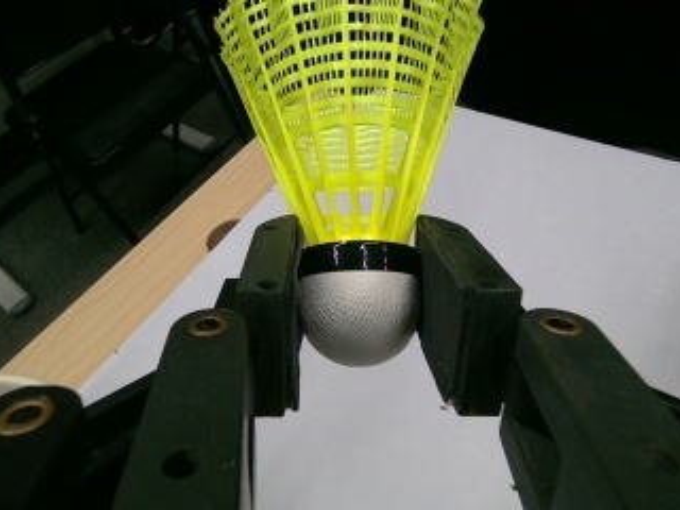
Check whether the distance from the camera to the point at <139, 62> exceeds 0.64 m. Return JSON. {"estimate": true}
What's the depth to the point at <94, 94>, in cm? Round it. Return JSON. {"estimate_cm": 106}
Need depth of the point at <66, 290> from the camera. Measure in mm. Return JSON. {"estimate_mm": 1293}
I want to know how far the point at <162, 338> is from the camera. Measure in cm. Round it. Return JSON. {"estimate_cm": 37}
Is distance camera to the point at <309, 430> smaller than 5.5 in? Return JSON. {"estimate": false}
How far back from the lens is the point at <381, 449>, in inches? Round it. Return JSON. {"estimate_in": 12}
